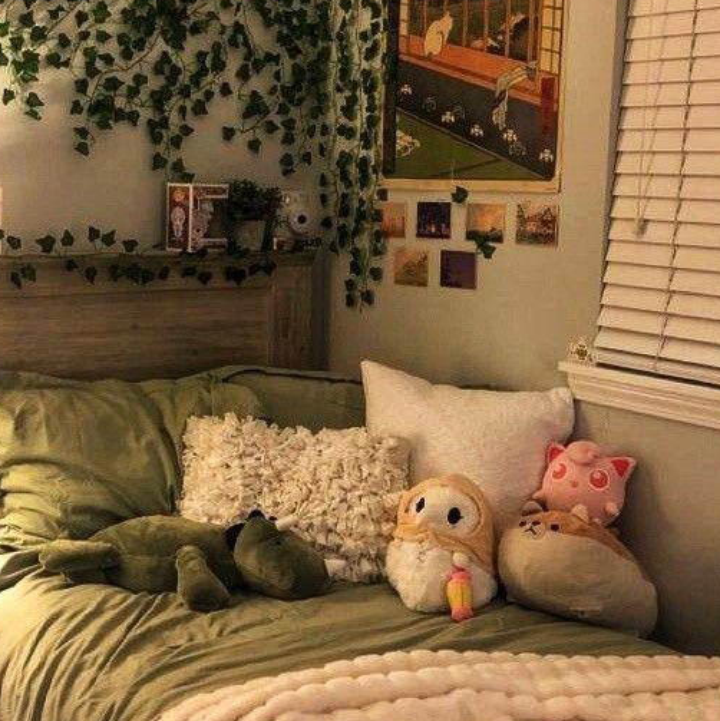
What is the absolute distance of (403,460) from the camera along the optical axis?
8.45 feet

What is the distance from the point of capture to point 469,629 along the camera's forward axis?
2196 millimetres

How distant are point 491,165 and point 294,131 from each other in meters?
0.69

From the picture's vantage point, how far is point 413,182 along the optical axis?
3.02 meters

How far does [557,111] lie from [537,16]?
0.77ft

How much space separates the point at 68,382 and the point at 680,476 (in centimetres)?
143

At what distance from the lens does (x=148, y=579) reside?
91.3 inches

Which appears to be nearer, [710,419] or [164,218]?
[710,419]

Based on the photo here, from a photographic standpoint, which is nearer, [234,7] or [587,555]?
[587,555]

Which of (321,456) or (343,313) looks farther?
(343,313)

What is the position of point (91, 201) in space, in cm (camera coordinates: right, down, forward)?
(-70, -41, 290)

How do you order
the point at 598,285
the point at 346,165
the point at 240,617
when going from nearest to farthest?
1. the point at 240,617
2. the point at 598,285
3. the point at 346,165

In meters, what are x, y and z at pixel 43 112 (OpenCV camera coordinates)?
(-0.79, -0.62, 2.77)

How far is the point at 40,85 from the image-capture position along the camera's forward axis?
9.05ft

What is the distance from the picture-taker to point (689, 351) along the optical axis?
245 cm

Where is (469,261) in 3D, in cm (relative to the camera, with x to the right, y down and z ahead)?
(28, -25, 291)

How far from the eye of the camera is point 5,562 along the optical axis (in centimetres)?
241

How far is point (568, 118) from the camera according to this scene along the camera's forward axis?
2633 mm

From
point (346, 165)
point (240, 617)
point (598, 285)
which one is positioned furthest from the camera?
point (346, 165)

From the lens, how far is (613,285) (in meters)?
2.58

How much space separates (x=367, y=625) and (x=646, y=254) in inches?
39.8

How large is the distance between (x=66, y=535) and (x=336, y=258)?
3.97ft

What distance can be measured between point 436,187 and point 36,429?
1.18 m
